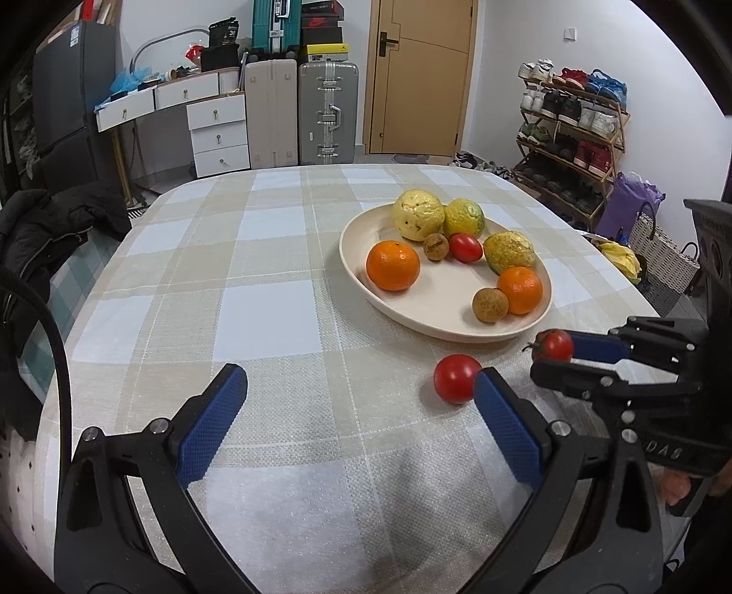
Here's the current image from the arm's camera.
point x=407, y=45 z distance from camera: 1.600 m
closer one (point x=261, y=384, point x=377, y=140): point x=261, y=384
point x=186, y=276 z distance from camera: 0.238 m
